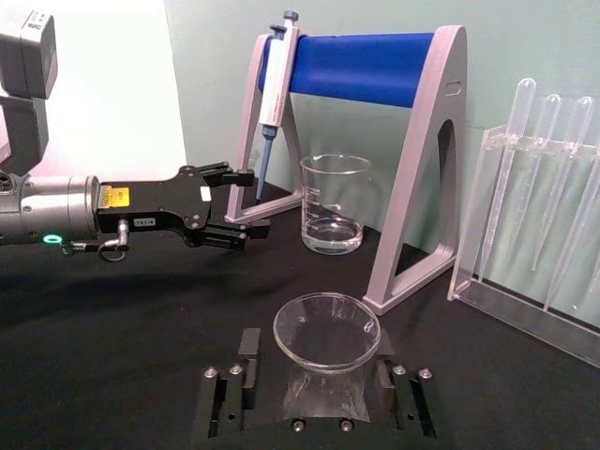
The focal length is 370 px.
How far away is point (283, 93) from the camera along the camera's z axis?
1.519 feet

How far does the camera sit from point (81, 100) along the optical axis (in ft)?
2.88

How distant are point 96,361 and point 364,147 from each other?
1.405 ft

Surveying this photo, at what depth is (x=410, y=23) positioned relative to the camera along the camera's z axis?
0.44 metres

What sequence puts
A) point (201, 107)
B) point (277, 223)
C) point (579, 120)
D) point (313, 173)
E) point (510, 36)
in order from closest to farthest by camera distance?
point (579, 120) → point (510, 36) → point (313, 173) → point (277, 223) → point (201, 107)

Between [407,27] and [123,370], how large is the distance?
1.563ft

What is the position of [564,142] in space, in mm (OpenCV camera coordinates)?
(223, -70, 306)

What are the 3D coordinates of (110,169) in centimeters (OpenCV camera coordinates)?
(-49.7, -14.9, 97.4)

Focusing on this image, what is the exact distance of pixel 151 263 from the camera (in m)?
0.47

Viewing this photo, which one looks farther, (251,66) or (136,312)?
(251,66)

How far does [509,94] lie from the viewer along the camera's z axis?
37.5cm

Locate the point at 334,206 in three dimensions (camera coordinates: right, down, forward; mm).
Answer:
(46, -24, 472)

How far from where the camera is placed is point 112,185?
33.0cm

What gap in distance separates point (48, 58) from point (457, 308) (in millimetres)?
412

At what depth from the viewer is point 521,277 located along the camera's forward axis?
1.357 ft

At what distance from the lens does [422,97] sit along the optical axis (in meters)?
0.33

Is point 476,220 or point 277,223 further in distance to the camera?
point 277,223

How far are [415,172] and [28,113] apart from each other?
0.30 metres

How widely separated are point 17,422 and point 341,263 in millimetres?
348

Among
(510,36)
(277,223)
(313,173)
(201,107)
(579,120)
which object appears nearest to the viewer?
(579,120)

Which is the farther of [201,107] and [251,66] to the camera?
[201,107]

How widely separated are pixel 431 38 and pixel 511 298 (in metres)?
0.28

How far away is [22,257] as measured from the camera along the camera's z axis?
1.603ft
